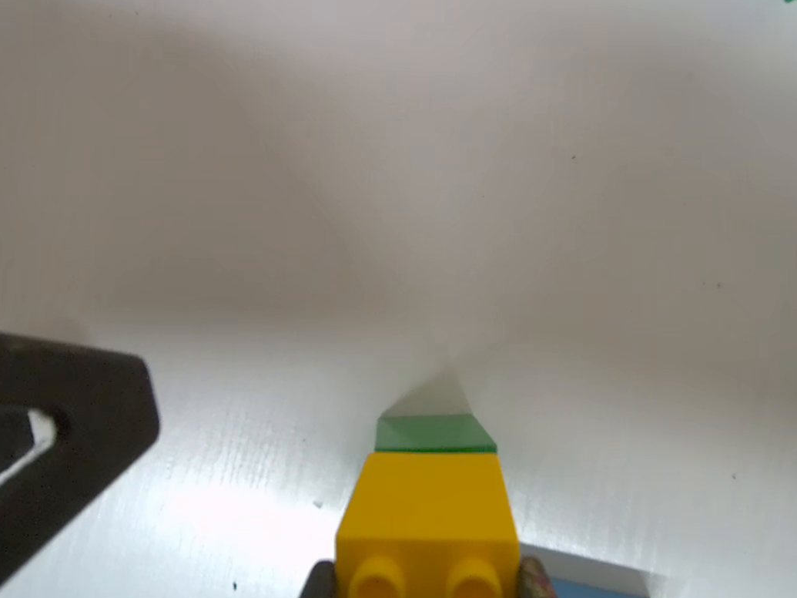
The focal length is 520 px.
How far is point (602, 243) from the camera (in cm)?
17.6
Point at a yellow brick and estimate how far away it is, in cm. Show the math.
Location: (428, 538)
Opposite edges: (338, 588), (515, 590)
Size in the image = sqrt((515 - 338)^2 + (590 - 588)^2) = 177 px
Real size: about 2.9 cm
Depth = focal length * real size / size in the image = 520 * 2.9 / 177 = 8.5 cm
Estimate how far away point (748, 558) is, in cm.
17.5
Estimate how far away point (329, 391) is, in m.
0.17
